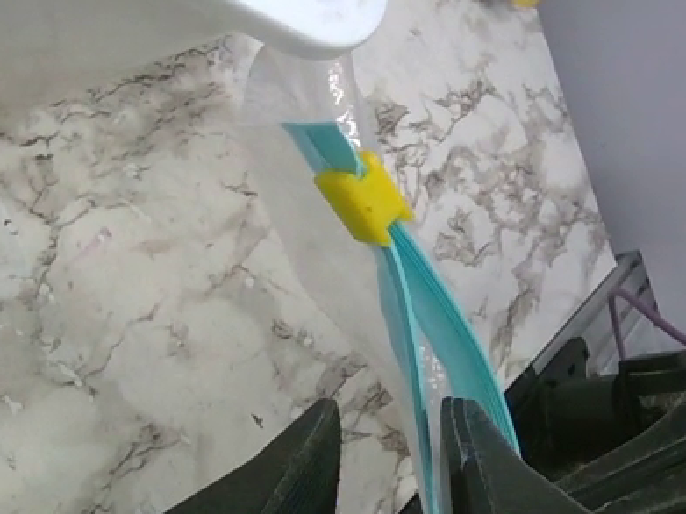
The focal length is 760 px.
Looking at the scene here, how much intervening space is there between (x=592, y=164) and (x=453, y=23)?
276 mm

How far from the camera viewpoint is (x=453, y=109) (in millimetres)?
563

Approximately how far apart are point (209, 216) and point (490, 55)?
359mm

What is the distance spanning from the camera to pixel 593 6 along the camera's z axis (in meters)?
0.74

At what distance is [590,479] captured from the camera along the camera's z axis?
173 millimetres

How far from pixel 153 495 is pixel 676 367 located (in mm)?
339

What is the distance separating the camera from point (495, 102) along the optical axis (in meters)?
0.62

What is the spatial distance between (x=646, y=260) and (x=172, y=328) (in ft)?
1.99

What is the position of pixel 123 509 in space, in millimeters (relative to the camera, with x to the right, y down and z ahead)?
(-82, 96, 291)

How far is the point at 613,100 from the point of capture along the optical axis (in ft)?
2.48

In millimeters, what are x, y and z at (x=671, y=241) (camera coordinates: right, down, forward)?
(343, -17, 765)

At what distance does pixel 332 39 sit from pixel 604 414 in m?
0.40

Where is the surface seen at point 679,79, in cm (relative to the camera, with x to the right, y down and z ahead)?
(32.6, -17.2, 71.6)

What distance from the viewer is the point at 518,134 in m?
0.64

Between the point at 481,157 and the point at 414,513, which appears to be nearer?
the point at 414,513

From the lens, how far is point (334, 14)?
20.9 cm

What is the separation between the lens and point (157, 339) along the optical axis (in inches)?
12.64

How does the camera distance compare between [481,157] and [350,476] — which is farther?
[481,157]

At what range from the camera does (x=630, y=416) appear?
1.643ft

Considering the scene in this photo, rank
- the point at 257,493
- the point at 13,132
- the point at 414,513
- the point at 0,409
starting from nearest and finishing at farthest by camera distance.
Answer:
the point at 257,493
the point at 0,409
the point at 13,132
the point at 414,513

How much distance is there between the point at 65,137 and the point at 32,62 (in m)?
0.07

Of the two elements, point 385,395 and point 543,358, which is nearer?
point 385,395

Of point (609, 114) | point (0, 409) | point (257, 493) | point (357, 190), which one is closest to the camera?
point (257, 493)
